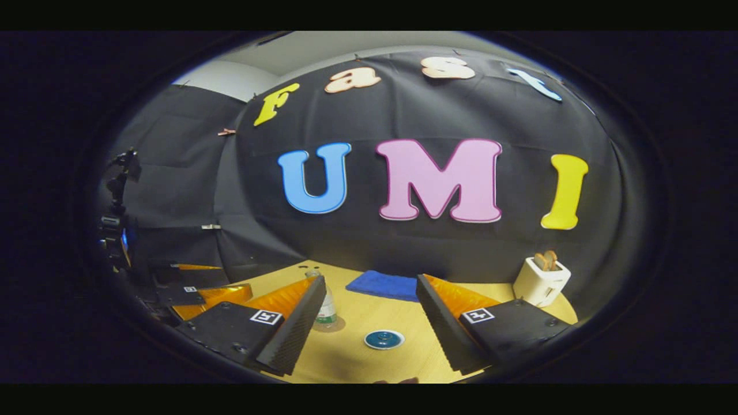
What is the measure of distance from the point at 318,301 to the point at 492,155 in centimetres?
59.0

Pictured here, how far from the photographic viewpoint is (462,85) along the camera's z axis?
0.460m

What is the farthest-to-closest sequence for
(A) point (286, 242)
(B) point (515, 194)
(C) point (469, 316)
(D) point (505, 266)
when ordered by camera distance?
1. (A) point (286, 242)
2. (D) point (505, 266)
3. (B) point (515, 194)
4. (C) point (469, 316)

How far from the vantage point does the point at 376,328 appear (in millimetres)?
411

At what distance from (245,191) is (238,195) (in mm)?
53

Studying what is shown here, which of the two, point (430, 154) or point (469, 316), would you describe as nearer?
point (469, 316)

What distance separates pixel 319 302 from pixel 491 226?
54.7 centimetres

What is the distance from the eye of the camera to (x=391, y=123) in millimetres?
571

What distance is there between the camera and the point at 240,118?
34.49 inches

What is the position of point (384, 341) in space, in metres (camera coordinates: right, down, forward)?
(0.033, 0.347, 0.333)

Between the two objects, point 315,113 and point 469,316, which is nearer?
point 469,316

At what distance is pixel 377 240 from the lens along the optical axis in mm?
647

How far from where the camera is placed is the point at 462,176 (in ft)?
1.606

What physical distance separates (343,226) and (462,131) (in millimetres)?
566

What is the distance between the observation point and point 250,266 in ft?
2.772

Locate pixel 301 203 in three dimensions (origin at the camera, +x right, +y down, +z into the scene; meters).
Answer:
(-0.290, -0.039, 0.736)

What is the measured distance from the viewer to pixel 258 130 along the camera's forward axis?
0.821m

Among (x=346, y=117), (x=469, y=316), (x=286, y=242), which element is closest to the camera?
(x=469, y=316)

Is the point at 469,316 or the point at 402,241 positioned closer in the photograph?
the point at 469,316

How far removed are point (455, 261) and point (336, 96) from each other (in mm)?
877

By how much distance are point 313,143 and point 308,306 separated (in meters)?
0.735

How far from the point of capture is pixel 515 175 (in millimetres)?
423

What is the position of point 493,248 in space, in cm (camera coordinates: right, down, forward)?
(40.1, 13.3, 49.0)
